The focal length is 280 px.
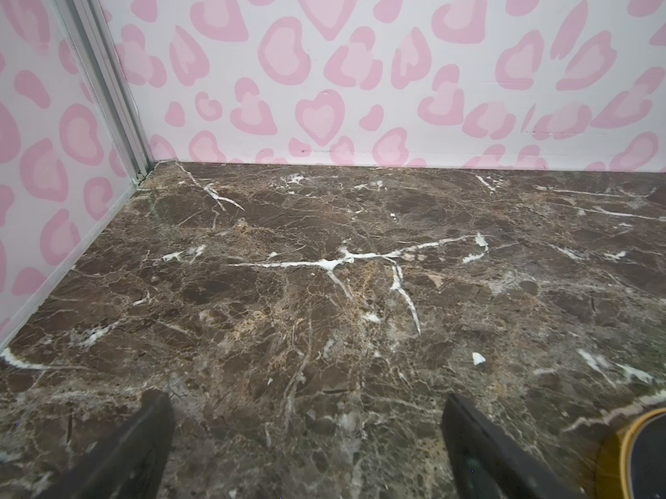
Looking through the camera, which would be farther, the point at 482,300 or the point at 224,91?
the point at 224,91

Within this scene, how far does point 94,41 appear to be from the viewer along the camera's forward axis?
1.042 ft

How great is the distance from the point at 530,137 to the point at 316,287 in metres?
0.42

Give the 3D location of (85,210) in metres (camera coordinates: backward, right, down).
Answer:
(-0.340, -0.332, -0.049)

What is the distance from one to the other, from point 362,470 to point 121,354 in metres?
0.19

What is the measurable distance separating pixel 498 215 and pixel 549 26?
0.755 ft

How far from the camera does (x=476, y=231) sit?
338mm

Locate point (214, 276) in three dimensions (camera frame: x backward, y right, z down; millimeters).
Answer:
(-259, -115, 25)

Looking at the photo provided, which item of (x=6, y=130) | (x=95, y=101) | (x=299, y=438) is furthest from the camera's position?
(x=95, y=101)

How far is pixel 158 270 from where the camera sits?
25.8cm

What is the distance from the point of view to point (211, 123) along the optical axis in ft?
1.36

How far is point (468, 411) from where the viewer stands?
0.09 meters

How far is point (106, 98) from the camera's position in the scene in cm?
35.6

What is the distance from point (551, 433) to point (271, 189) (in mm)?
340

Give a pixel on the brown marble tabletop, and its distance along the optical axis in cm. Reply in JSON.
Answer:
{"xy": [306, 281], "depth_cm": 26.4}

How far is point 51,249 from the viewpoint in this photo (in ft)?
0.97

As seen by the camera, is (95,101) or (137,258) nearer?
(137,258)

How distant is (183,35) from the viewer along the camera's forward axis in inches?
13.57
